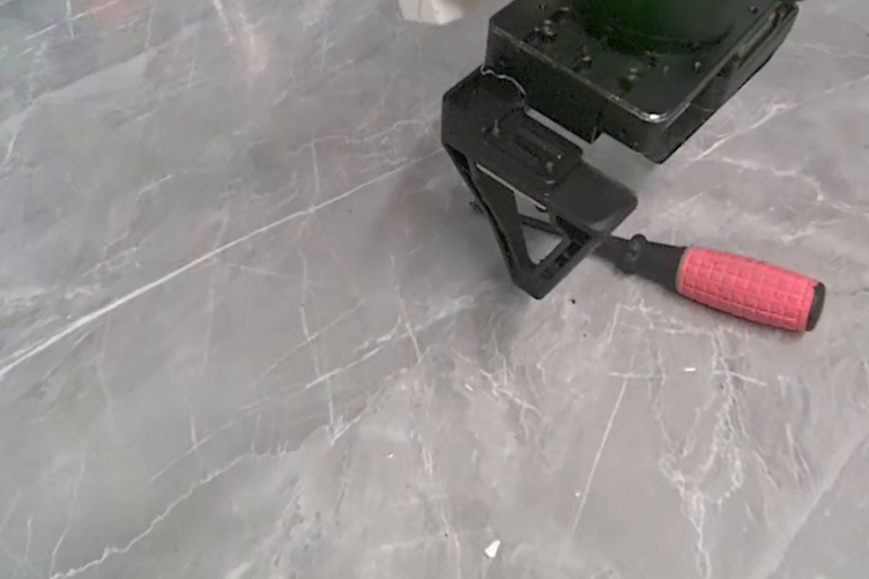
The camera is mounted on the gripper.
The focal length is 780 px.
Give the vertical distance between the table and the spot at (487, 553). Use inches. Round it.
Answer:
0
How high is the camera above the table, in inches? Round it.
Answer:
10
